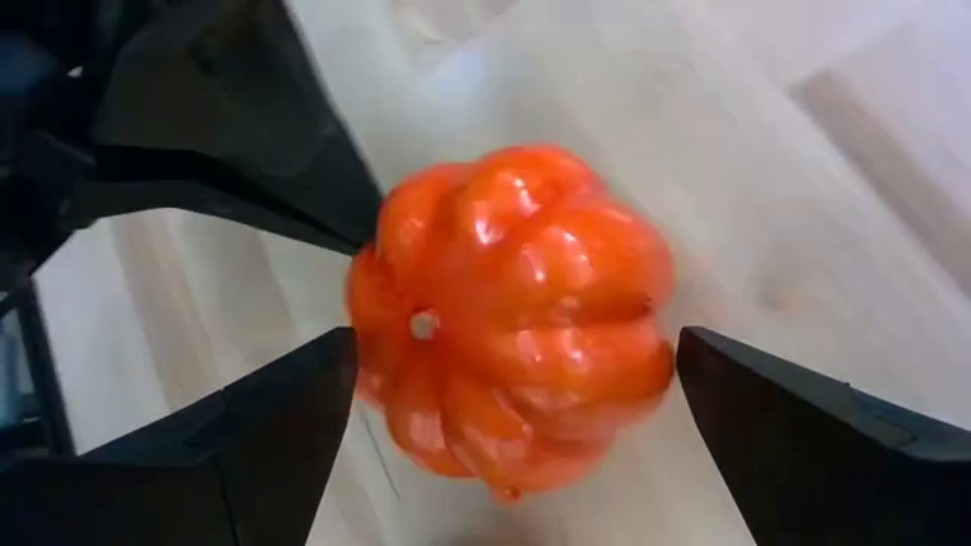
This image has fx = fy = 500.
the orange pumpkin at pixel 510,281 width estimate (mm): 72
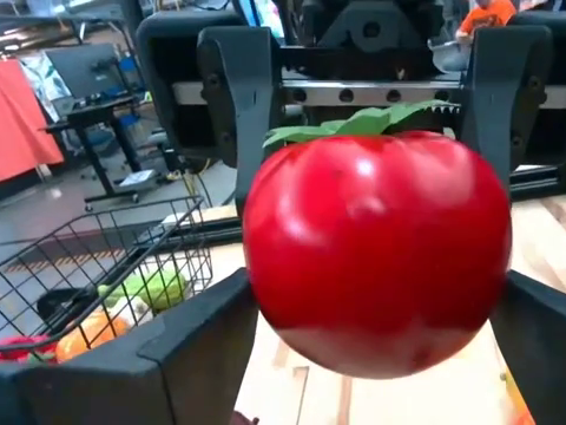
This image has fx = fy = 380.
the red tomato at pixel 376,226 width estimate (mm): 58
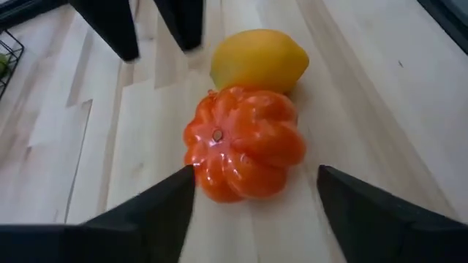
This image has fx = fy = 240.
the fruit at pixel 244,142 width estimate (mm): 71
